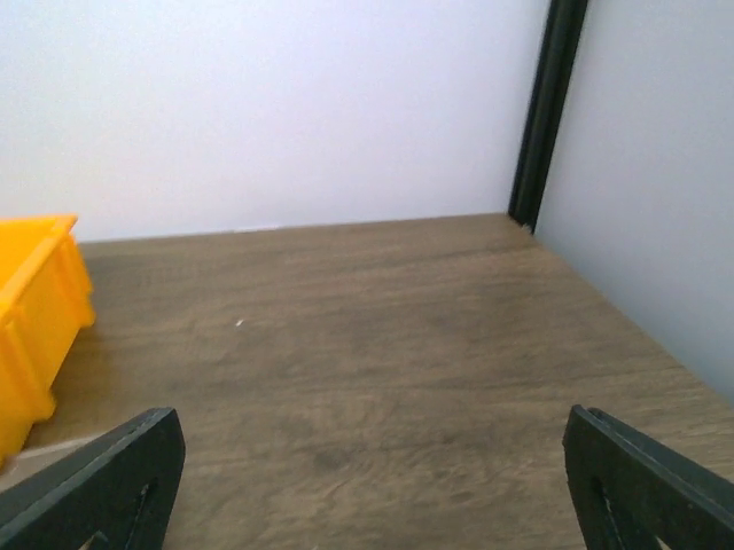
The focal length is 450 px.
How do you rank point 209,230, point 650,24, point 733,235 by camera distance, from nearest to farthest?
point 733,235 → point 650,24 → point 209,230

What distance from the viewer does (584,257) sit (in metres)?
0.481

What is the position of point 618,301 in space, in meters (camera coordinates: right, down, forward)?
(0.246, 0.026, 0.431)

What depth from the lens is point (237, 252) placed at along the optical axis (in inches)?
17.37

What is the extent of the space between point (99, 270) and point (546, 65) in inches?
19.64

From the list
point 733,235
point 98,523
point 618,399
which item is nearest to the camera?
point 98,523

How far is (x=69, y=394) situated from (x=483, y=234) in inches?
15.56

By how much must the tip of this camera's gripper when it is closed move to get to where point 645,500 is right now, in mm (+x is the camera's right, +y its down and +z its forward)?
(42, 1, -26)

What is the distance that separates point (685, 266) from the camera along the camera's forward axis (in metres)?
0.357

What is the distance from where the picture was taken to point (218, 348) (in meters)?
0.316

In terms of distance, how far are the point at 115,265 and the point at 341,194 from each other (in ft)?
0.818

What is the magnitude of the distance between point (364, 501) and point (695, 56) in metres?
0.392

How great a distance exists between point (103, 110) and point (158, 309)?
0.220 metres

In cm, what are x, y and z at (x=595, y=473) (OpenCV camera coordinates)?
(4.3, 3.7, 8.3)

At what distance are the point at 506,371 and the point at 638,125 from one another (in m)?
0.265

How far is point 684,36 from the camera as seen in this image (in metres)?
0.344

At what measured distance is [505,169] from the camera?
1.826 ft

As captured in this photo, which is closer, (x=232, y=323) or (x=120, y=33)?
(x=232, y=323)

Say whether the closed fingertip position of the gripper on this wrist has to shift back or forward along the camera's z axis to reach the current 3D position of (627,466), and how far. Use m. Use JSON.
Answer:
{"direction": "back", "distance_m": 0.022}

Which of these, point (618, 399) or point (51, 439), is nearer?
point (51, 439)

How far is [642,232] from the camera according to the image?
1.306 ft

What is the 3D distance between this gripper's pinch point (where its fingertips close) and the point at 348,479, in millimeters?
152

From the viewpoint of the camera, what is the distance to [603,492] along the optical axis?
8.1 cm

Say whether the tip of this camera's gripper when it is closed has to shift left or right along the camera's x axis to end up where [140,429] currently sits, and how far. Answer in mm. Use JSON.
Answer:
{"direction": "left", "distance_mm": 43}

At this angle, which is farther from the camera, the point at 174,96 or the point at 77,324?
the point at 174,96

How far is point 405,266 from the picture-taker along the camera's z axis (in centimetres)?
42.3

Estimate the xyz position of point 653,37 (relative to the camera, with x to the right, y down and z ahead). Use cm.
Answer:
(24.3, -20.0, 37.2)
